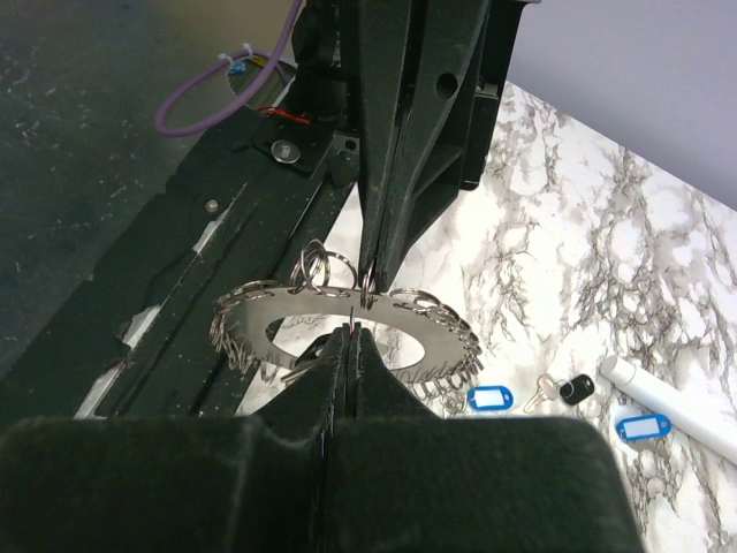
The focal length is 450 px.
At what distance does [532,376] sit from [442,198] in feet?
0.979

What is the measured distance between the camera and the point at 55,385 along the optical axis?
0.316 m

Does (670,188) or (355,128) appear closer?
(355,128)

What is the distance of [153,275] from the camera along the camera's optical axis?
373mm

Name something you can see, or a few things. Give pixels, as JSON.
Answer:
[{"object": "flat grey toothed metal keyring", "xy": [428, 332]}]

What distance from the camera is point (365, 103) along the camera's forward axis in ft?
0.557

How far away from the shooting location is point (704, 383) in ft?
1.719

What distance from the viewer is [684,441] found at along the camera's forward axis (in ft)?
1.557

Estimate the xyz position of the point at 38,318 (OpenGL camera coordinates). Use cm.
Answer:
(-24.7, -2.9, -33.2)

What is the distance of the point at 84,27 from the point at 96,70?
0.064m

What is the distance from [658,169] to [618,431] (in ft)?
1.494

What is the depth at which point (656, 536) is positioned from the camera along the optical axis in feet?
1.366

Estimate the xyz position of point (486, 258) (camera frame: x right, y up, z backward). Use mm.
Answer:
(128, 23, -503)

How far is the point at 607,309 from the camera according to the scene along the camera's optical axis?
52.7 cm

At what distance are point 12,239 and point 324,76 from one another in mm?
309

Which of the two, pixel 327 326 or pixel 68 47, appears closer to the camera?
pixel 327 326

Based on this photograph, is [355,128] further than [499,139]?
No

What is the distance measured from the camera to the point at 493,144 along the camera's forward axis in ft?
1.963
